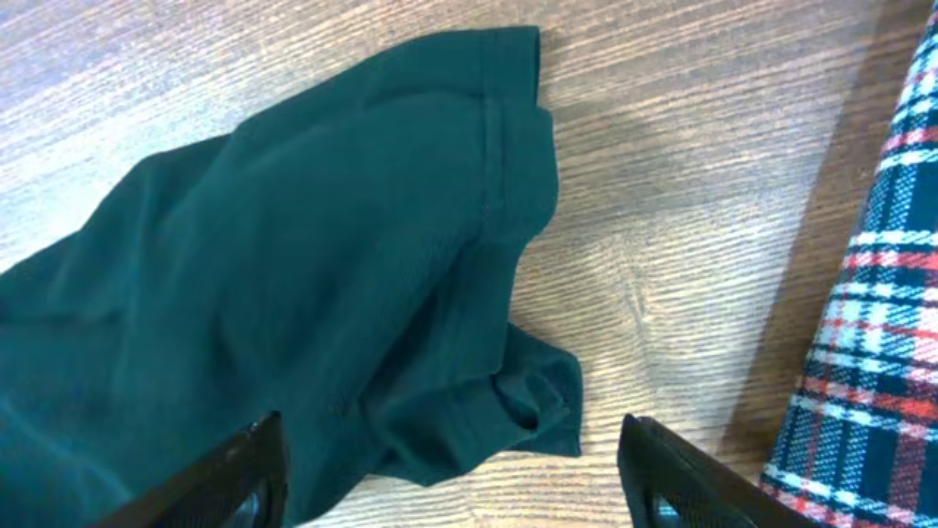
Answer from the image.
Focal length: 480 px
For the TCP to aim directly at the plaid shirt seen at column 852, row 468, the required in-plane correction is 107 millimetres to the right and 35 millimetres down.
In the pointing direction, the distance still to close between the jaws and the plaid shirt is 24 millimetres.
